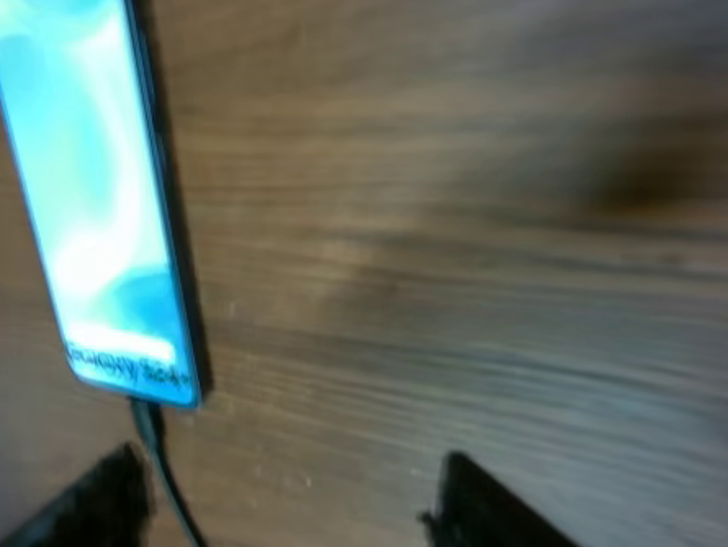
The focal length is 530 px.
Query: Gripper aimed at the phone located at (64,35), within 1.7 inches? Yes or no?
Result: no
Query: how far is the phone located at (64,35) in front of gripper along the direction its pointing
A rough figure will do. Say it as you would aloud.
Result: five inches
